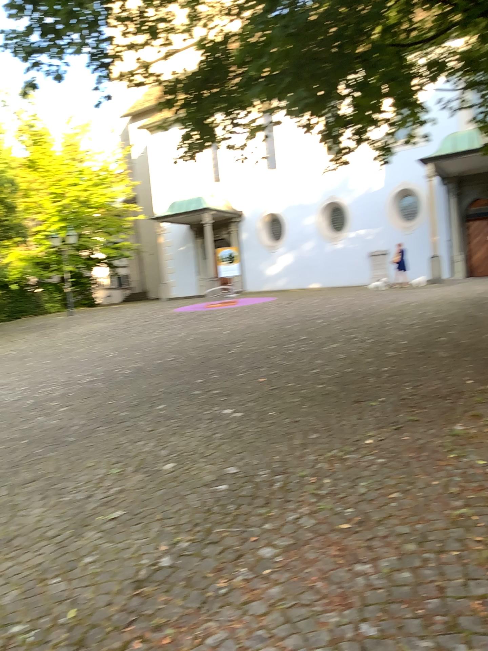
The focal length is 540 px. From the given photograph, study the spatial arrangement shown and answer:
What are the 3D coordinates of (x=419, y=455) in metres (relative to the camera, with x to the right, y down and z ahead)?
(1.14, 0.88, 3.47)

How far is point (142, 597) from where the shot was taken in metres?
2.30

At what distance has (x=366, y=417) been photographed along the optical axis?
14.9 ft

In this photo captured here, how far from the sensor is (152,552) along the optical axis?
2.68 metres

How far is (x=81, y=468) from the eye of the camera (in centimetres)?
412

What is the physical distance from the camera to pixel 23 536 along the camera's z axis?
3.09m

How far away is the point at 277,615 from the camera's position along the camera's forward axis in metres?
2.08

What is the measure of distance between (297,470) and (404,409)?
1523 millimetres

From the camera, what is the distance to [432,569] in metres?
2.21

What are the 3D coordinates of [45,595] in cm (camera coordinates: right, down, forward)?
(-89, 125, 244)

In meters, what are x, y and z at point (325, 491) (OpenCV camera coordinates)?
(0.48, 1.00, 3.12)

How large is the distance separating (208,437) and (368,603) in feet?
8.31

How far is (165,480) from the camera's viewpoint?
3.62 meters

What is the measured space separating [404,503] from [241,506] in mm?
892

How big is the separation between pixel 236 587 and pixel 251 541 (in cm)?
37

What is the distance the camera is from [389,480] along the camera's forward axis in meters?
3.14
